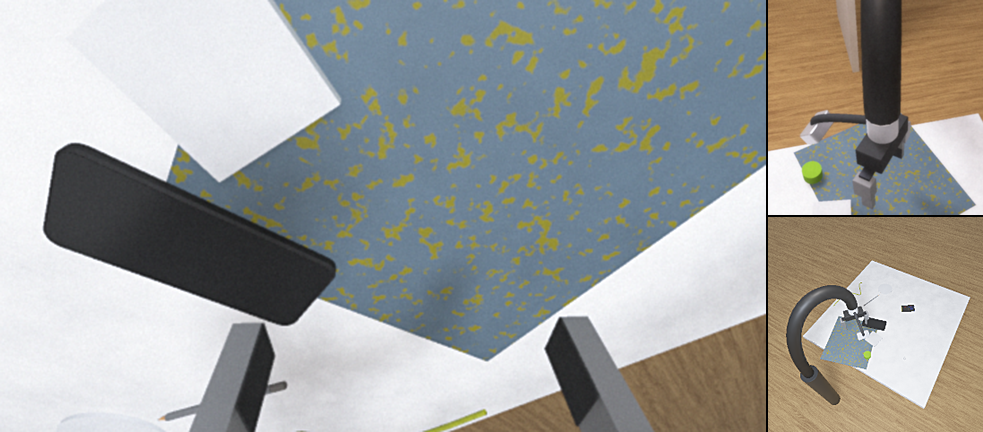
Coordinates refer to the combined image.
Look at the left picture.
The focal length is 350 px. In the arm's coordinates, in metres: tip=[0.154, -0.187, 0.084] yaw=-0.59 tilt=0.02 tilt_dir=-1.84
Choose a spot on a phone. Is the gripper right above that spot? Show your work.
Phone: pixel (178, 238)
Going straight down, the gripper lands at: (401, 206)
Error right in the picture: about -0.123 m
Error up in the picture: about -0.015 m
Picture right, in the arm's axes = (cos(yaw), sin(yaw)) = (cos(-0.59), sin(-0.59)) = (0.831, -0.556)
Picture up, in the arm's axes = (-sin(yaw), cos(yaw)) = (0.556, 0.831)
Move = error right * picture right + error up * picture up = -0.123 * (0.831, -0.556) + (-0.015) * (0.556, 0.831) = (-0.111, 0.056) m
New position = tip + move = (0.154, -0.187) + (-0.111, 0.056) = (0.043, -0.131) m
Length of the move = sqrt((-0.111)^2 + 0.056^2) = 0.124 m
Lined up (within 0.02 m)? 0.124 >= 0.02, so no
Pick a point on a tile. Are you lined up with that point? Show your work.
Tile: pixel (206, 50)
Going straight down, the gripper lands at: (401, 206)
Error right in the picture: about -0.079 m
Error up in the picture: about 0.078 m
Picture right, in the arm's axes = (cos(yaw), sin(yaw)) = (cos(-0.59), sin(-0.59)) = (0.831, -0.556)
Picture up, in the arm's axes = (-sin(yaw), cos(yaw)) = (0.556, 0.831)
Move = error right * picture right + error up * picture up = -0.079 * (0.831, -0.556) + 0.078 * (0.556, 0.831) = (-0.022, 0.109) m
New position = tip + move = (0.154, -0.187) + (-0.022, 0.109) = (0.132, -0.078) m
Length of the move = sqrt((-0.022)^2 + 0.109^2) = 0.111 m
Lined up (within 0.02 m)? 0.111 >= 0.02, so no
